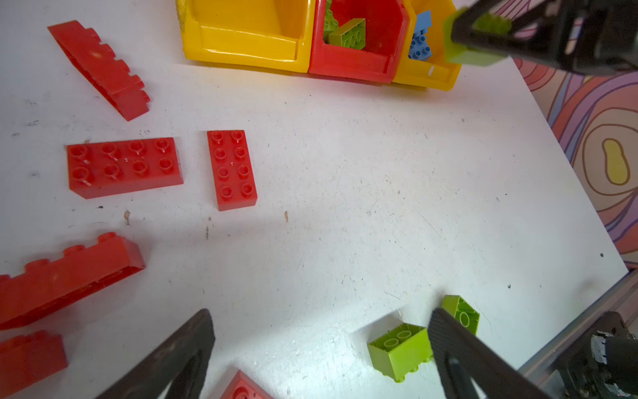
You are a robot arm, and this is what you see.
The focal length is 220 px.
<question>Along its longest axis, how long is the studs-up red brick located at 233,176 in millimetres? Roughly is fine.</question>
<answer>67 mm.</answer>
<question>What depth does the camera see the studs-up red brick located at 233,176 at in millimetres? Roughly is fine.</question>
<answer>192 mm.</answer>
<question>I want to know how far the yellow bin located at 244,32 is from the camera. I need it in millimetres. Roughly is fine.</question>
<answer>210 mm.</answer>
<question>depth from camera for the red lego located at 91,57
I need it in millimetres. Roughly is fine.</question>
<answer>166 mm.</answer>
